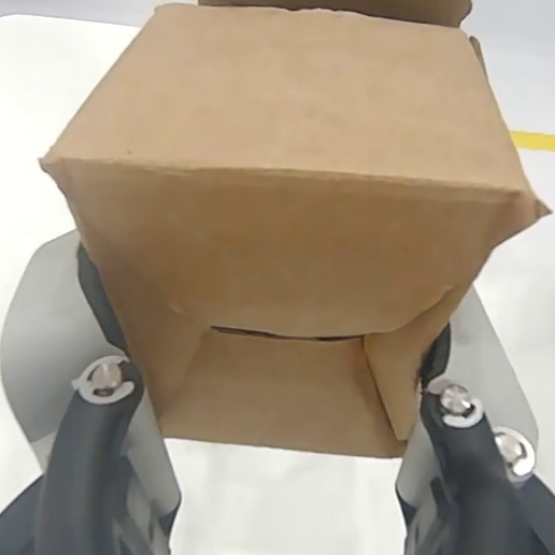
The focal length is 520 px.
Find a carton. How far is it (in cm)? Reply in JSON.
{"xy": [282, 126], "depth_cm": 8.5}
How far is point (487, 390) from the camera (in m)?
0.096
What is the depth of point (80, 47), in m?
0.585
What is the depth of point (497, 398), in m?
0.095
